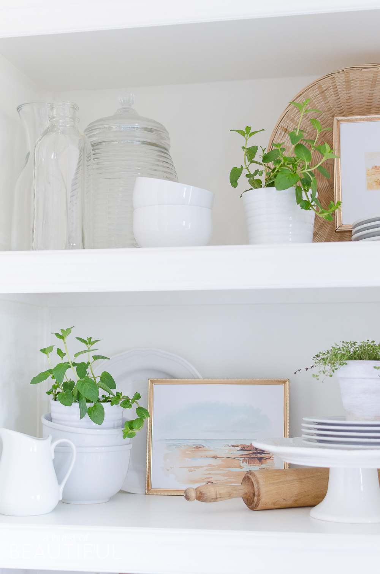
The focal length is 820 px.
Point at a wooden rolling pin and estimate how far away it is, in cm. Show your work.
Position in the image: (269, 488)
Opposite edges: (184, 495), (326, 485)
Size in the image = √((326 - 184)² + (495 - 485)²) = 142 px
True size ≈ 23.1 cm
Distance from the camera = focal length · true size / size in the image = 820 · 23.1 / 142 = 133.4 cm
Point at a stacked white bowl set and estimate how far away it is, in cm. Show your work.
Position in the image: (91, 452)
Opposite edges: (72, 405), (105, 501)
Size in the image = √((105 - 72)² + (501 - 405)²) = 102 px
True size ≈ 17.0 cm
Distance from the camera = focal length · true size / size in the image = 820 · 17.0 / 102 = 136.7 cm
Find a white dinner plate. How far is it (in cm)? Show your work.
Position in the image: (136, 380)
Opposite edges: (132, 492), (148, 348)
Size in the image = √((148 - 132)² + (492 - 348)²) = 145 px
True size ≈ 27.0 cm
Distance from the camera = focal length · true size / size in the image = 820 · 27.0 / 145 = 152.7 cm
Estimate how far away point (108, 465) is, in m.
1.361
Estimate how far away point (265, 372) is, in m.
1.521
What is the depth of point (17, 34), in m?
1.361
